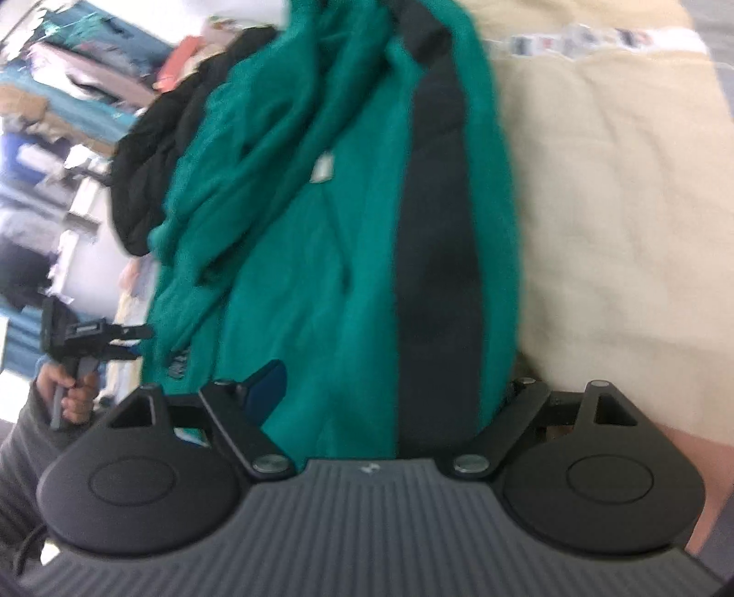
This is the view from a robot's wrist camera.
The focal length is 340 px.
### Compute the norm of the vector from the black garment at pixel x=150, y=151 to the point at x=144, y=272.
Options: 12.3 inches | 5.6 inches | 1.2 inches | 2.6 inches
12.3 inches

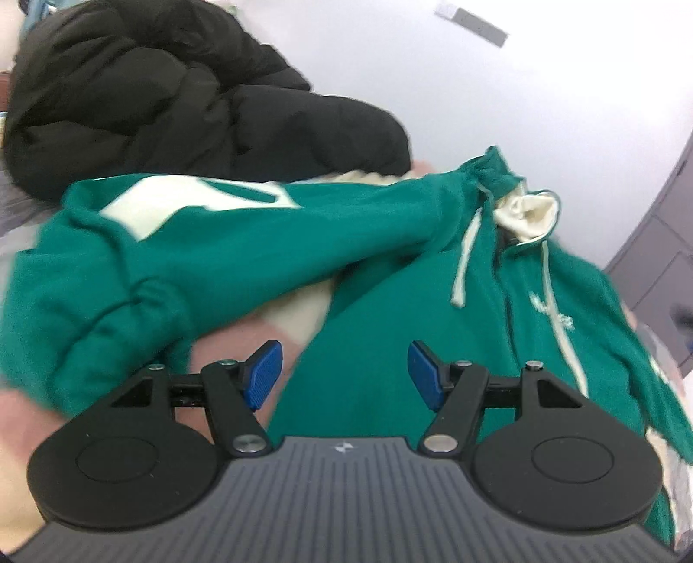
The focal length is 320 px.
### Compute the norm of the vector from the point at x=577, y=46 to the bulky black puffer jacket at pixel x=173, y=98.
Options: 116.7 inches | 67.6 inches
67.6 inches

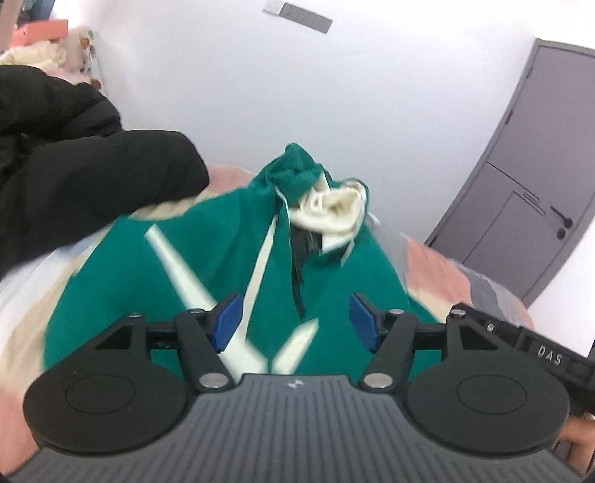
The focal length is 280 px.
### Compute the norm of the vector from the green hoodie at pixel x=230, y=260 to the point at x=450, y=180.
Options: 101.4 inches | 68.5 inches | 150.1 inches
68.5 inches

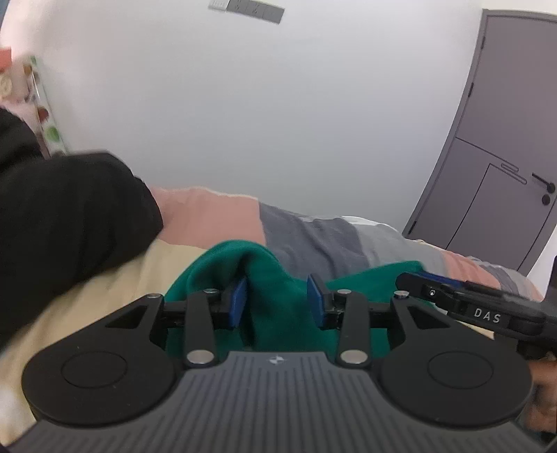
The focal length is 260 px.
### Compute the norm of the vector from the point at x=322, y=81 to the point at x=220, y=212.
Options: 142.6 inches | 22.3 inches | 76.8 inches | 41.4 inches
41.4 inches

